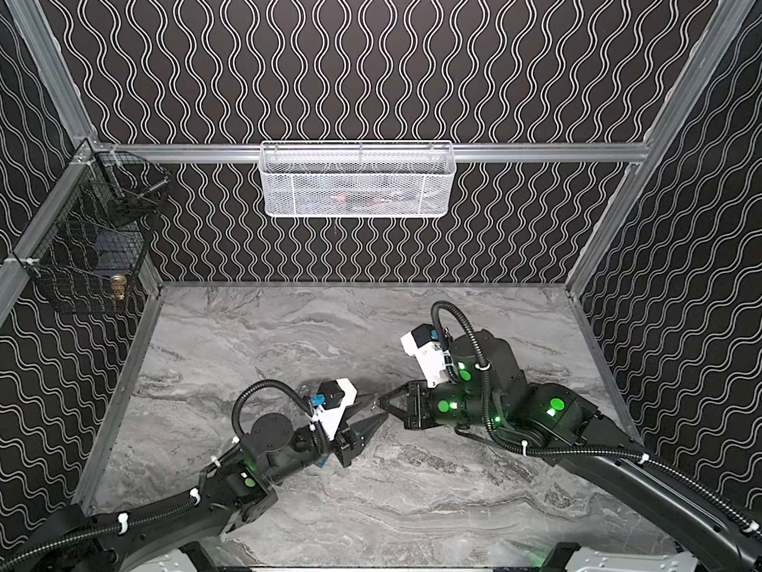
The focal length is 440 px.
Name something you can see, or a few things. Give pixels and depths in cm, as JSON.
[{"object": "aluminium back crossbar", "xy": [104, 151], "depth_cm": 92.2}]
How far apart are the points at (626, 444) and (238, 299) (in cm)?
95.0
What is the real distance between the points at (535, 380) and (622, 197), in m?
0.46
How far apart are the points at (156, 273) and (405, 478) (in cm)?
86.0
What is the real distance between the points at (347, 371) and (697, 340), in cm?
69.5
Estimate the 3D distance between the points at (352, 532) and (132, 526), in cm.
45.6
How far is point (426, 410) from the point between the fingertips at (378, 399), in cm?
10.4
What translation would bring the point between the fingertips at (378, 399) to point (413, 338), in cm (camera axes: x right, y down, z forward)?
4.7, -9.7, -4.8
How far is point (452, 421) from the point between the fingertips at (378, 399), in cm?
13.6
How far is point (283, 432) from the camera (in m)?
0.59
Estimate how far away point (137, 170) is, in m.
1.01
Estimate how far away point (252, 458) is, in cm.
57.1
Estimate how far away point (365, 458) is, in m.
0.91
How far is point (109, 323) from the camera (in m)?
1.04
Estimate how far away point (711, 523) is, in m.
0.42
